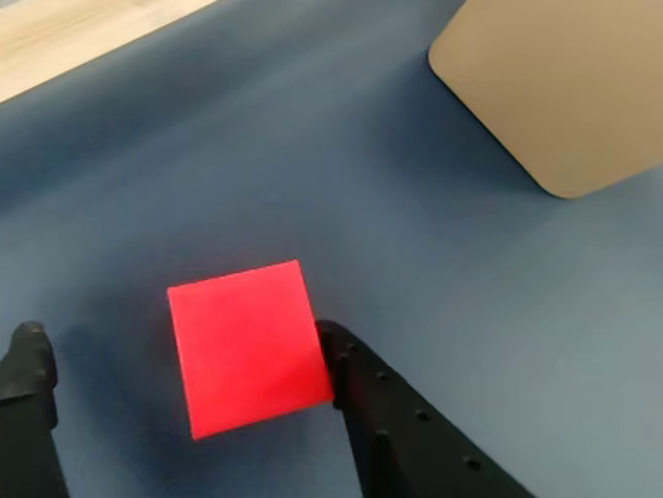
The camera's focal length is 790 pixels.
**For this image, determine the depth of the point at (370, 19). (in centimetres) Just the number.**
22.5

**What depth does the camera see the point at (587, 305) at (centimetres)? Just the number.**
20.1

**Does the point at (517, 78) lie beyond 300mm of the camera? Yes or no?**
No

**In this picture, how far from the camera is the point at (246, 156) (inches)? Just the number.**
7.6

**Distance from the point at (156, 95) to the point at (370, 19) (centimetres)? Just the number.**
7.0

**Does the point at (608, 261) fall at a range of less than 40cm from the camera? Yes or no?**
Yes

